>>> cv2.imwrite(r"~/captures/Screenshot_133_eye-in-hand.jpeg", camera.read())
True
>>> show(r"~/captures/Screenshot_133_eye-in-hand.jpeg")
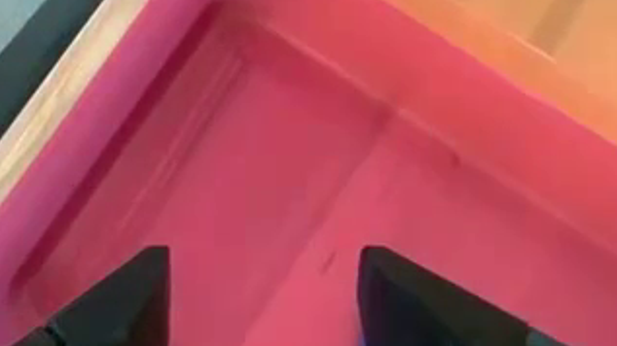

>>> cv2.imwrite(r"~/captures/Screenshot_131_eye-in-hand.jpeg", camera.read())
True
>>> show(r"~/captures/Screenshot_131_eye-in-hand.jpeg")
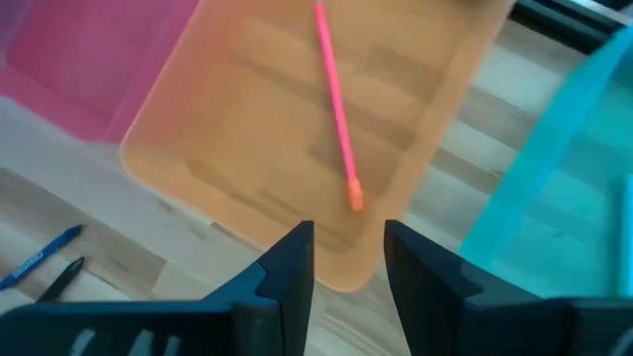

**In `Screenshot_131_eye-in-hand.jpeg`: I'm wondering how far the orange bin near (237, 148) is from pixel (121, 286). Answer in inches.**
approx 6.2 inches

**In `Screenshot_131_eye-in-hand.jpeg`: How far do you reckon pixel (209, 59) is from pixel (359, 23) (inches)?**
About 5.2 inches.

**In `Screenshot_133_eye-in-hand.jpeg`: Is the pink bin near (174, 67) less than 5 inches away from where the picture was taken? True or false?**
False.

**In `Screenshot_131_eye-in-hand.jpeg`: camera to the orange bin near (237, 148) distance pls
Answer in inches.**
Close to 11.0 inches.

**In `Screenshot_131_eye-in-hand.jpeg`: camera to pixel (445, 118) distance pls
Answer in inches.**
The camera is 10.6 inches from pixel (445, 118).

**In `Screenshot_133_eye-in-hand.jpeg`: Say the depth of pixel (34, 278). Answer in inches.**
It's about 10.3 inches away.

